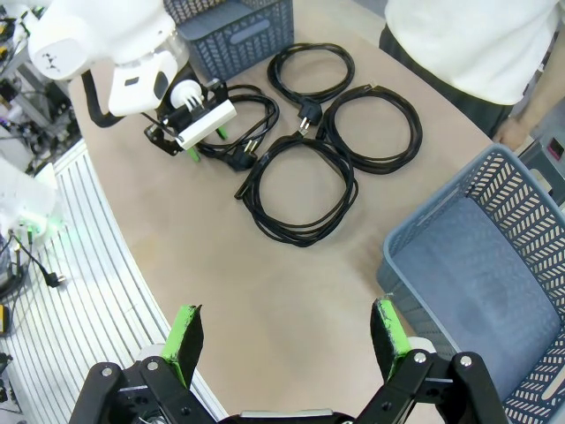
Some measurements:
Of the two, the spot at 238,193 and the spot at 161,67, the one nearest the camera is the spot at 161,67.
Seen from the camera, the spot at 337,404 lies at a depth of 35.9 cm.
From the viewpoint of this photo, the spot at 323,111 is 52.2 cm away.
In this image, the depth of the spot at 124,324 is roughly 57.4 cm.
